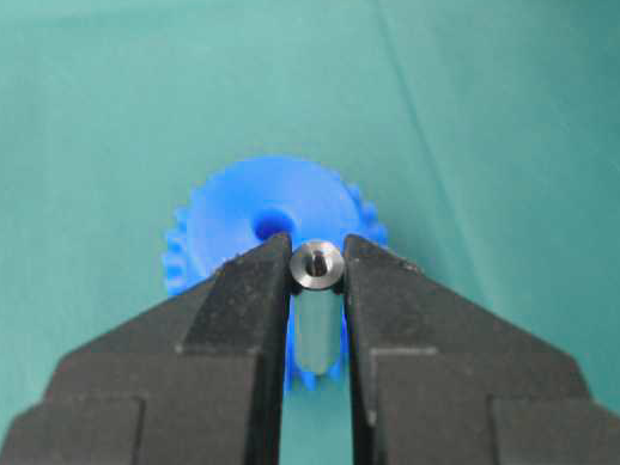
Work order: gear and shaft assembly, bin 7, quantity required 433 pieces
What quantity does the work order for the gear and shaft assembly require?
433 pieces
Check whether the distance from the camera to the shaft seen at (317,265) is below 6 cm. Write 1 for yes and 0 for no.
0
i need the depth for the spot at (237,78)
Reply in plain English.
The depth is 35.3 cm.
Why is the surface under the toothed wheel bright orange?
The surface isn't orange; it is green.
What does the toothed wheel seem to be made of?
It looks like plastic.
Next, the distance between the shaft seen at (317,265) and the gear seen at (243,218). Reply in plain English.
It's about 11.4 cm.
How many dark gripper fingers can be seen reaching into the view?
There are two dark gripper fingers.
